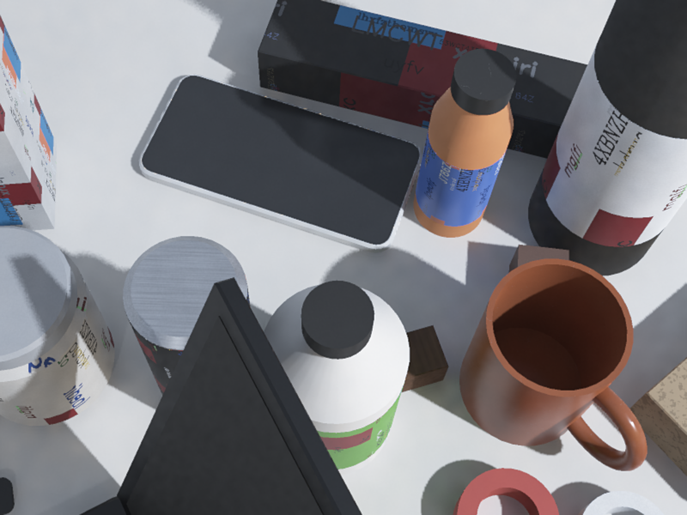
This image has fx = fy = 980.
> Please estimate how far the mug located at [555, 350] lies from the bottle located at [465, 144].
135 millimeters
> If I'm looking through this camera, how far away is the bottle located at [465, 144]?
491 millimeters
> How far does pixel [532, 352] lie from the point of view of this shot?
547 millimeters
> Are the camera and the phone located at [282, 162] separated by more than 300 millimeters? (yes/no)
yes
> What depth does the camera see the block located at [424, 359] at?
521 millimeters
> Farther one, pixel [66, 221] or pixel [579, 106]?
pixel [66, 221]
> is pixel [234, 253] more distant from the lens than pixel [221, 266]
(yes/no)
yes
